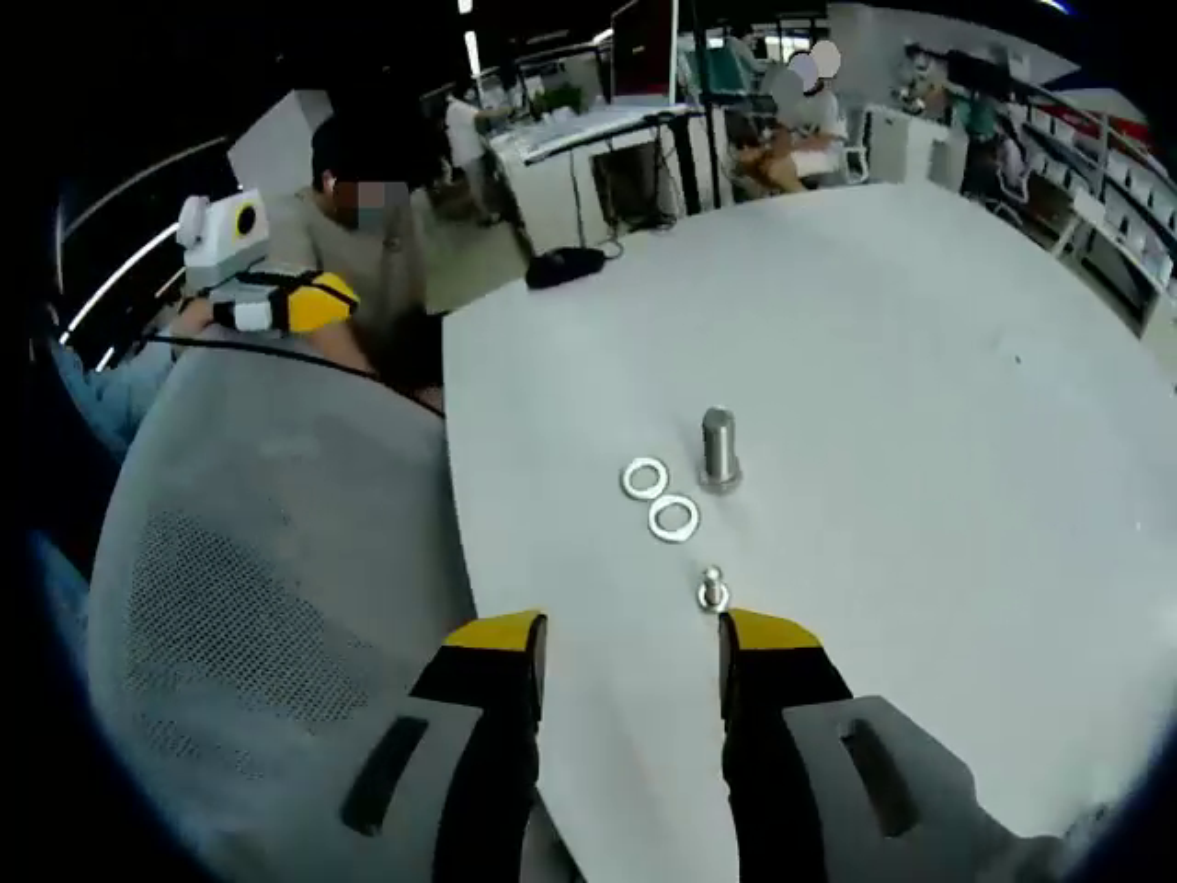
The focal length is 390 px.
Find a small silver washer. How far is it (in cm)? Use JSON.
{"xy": [681, 534], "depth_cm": 25.7}
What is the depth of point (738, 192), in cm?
202.3
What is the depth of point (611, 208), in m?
2.08
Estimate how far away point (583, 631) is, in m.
0.23
